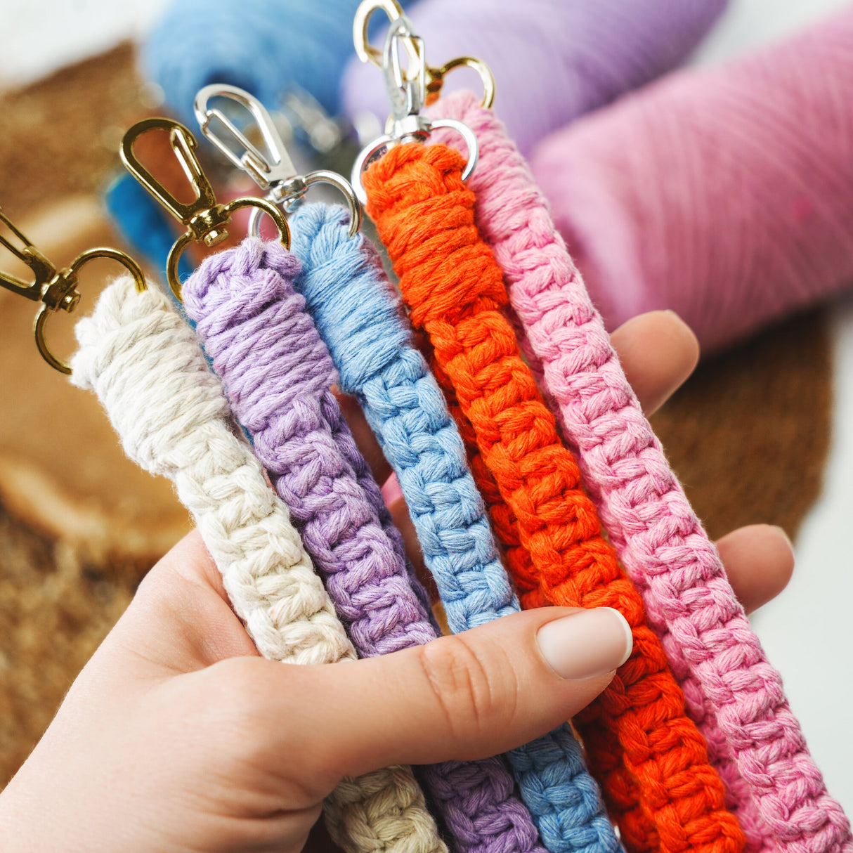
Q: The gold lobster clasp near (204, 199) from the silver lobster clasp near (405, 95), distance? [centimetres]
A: 3.9 centimetres
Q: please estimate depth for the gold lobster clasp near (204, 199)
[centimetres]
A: 18.2 centimetres
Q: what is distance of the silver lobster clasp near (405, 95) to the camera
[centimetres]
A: 19.4 centimetres
